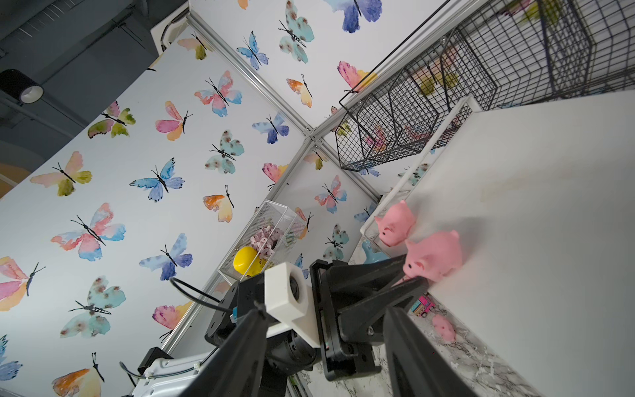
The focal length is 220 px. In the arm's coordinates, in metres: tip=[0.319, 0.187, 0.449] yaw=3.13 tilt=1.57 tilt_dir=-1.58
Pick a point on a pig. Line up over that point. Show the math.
Pig: at (395, 225)
Spot straight below the gripper: below the image
Error right in the image ≈ 0.024 m
Error up in the image ≈ 0.139 m
Image right, in the arm's axes = (cos(yaw), sin(yaw)) = (cos(3.13), sin(3.13)) = (-1.000, 0.012)
Image up, in the arm's axes = (-sin(yaw), cos(yaw)) = (-0.012, -1.000)
Move = error right × image right + error up × image up = 0.024 × (-1.000, 0.012) + 0.139 × (-0.012, -1.000) = (-0.026, -0.139) m
Goal = tip + move = (0.319, 0.187) + (-0.026, -0.139) = (0.293, 0.048) m
Distance to move = √((-0.026)² + (-0.139)²) = 0.141 m
Lined up before moving (within 0.02 m)? 0.141 ≥ 0.02, so no
